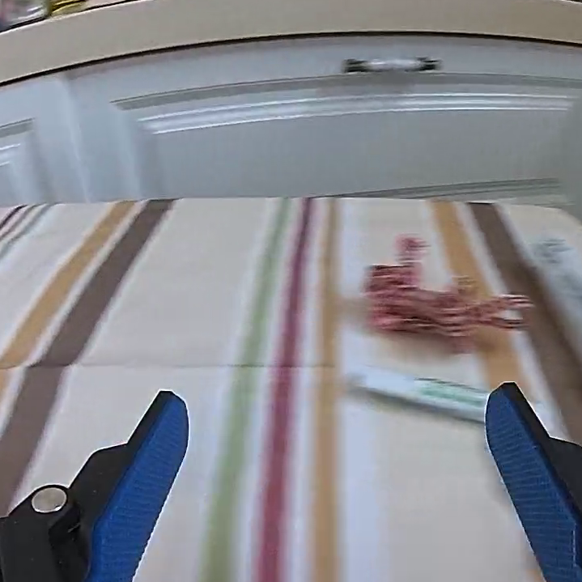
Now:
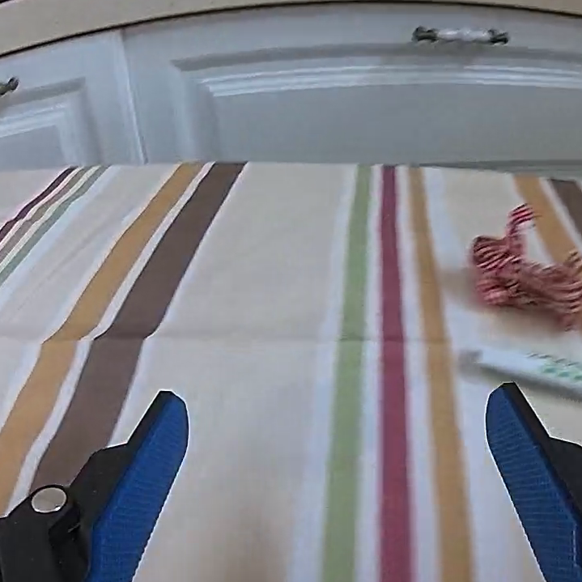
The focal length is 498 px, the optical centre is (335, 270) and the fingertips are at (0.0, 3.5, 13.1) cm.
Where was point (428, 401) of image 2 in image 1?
[313, 424]
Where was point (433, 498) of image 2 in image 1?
[307, 517]
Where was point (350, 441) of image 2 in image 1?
[235, 462]
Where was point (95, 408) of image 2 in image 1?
[26, 431]
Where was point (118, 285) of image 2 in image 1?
[52, 317]
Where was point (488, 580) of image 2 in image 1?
out of view
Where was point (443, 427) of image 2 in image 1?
[324, 449]
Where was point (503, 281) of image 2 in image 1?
[393, 307]
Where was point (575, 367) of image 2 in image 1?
[459, 389]
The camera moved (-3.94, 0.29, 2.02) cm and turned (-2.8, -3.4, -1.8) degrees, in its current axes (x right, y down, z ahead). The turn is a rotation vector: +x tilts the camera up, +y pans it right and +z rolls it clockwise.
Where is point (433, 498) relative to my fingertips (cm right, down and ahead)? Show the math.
Match in image 1: (307, 517)
Lens distortion: too large to triangulate
Depth by eye ≈ 17.1 cm
Right of the camera ≈ 3.7 cm
Down from the camera ≈ 8.6 cm
Offset = (right, down, depth) - fingertips = (3.7, 8.6, 17.1) - (0.0, 3.5, 13.1) = (3.7, 5.1, 4.0) cm
Is that point where the fingertips would close? no
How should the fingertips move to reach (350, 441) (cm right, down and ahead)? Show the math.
Match in image 1: (235, 462)
Lens distortion: too large to triangulate
Depth by eye ≈ 19.3 cm
Right of the camera ≈ 0.6 cm
Down from the camera ≈ 6.9 cm
Offset = (right, down, depth) - fingertips = (0.6, 6.9, 19.3) - (0.0, 3.5, 13.1) = (0.6, 3.4, 6.2) cm
Is that point where the fingertips would close? no
